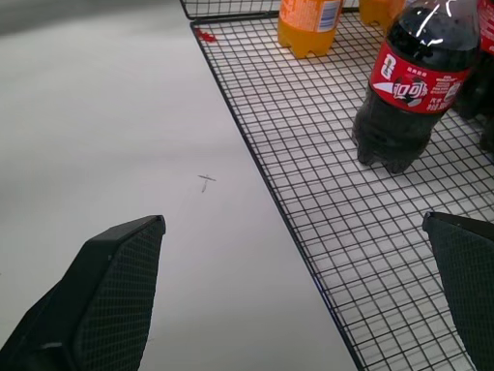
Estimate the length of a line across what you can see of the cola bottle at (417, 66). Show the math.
True size ≈ 5.8 cm
Endpoints: (379, 52), (462, 83)
Size in pixels = √((462 − 379)² + (83 − 52)²) = 89 px
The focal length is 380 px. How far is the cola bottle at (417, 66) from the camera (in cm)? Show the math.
Depth = focal length × true size ÷ size in pixels = 380 × 5.8 ÷ 89 = 24.8 cm
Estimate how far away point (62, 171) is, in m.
0.274
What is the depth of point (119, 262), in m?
0.073
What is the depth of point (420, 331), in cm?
23.1
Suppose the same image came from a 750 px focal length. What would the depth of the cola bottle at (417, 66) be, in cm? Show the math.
Depth = focal length × true size ÷ size in pixels = 750 × 5.8 ÷ 89 = 48.9 cm
